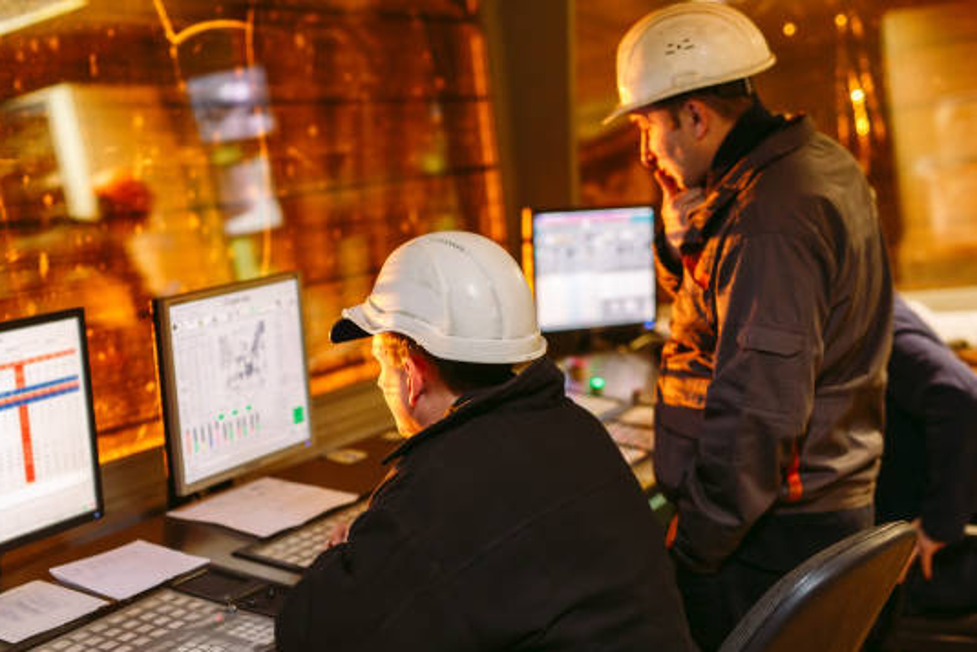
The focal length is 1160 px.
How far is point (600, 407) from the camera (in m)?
3.162
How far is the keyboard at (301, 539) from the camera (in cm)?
222.7
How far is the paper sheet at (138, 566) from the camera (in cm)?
211.1
